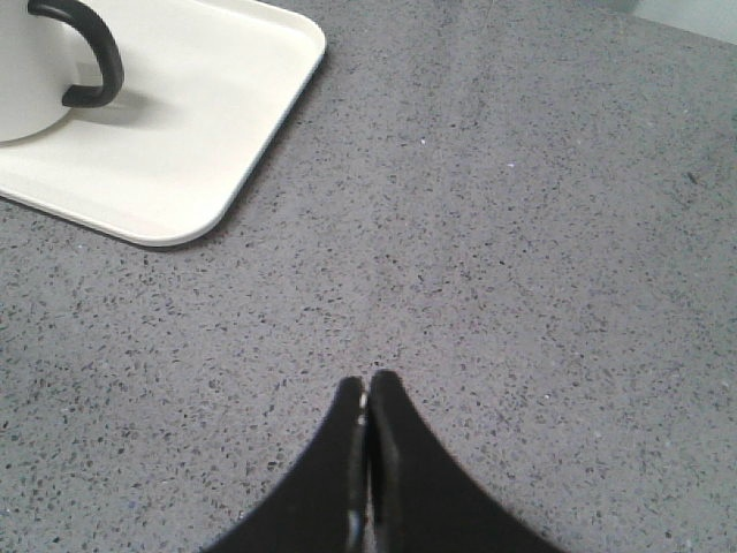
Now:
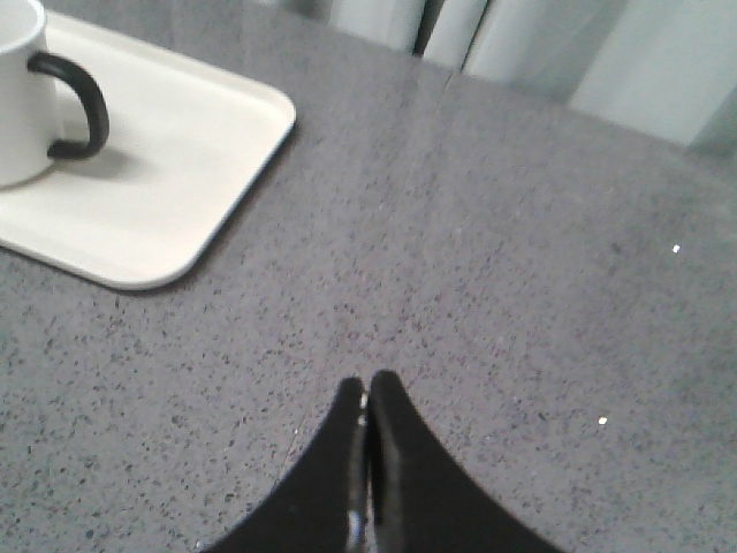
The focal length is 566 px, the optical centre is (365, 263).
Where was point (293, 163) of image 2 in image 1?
[325, 97]
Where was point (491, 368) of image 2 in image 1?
[549, 320]
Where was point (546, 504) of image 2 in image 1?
[611, 468]
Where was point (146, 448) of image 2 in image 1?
[184, 415]
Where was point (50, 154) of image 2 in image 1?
[64, 102]
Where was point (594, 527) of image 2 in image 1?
[665, 492]
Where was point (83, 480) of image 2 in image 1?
[122, 450]
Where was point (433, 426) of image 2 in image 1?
[486, 386]
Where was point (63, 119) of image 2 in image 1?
[77, 61]
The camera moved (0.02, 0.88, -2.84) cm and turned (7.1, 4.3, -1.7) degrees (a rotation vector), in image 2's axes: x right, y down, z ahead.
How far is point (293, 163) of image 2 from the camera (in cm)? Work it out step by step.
Same point in image 1: (325, 97)
Lens distortion: small
Without the rotation = (325, 97) rotated by (-7.1, -4.3, 1.7) degrees = (288, 168)
Parallax in x = 288 - 293 = -5 px, too small to triangulate
Estimated depth ≈ 42.1 cm
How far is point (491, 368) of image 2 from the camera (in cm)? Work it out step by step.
Same point in image 1: (549, 320)
Lens distortion: small
Without the rotation = (549, 320) rotated by (-7.1, -4.3, 1.7) degrees = (504, 395)
Parallax in y = 395 - 368 = 27 px
Pixels from centre = 395 - 263 = 132 px
Depth = (focal length × move down - pixels from centre × move ahead) / parallax = (566 × 0.88 - 132 × (-2.84)) / 27 = (498.08 - (-374.88)) / 27 = 872.96 / 27 = 32.3 cm
